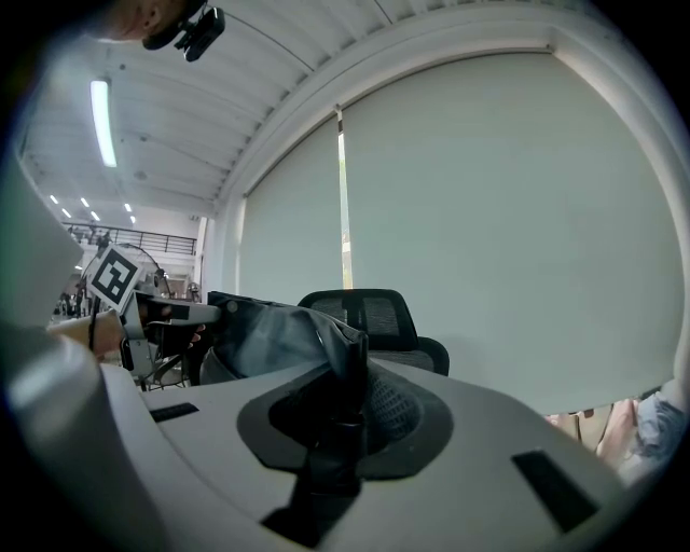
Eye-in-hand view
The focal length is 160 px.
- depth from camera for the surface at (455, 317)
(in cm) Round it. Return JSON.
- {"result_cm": 44}
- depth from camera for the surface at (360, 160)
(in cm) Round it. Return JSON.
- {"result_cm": 64}
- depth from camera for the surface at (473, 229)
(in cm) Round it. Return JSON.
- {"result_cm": 40}
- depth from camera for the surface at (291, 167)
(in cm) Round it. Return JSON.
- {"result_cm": 97}
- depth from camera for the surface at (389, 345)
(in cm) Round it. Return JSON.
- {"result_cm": 35}
